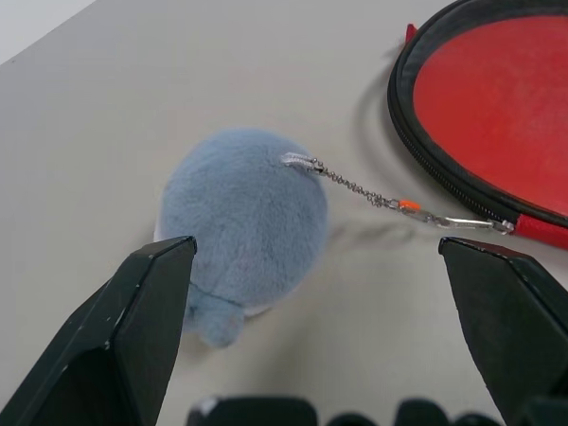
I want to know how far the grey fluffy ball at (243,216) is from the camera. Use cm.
about 12.8cm
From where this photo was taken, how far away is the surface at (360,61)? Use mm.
about 234mm
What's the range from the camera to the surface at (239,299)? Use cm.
about 12.8cm
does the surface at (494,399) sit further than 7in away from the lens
no
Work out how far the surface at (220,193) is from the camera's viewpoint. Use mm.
about 129mm
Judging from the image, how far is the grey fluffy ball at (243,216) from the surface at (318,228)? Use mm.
about 30mm
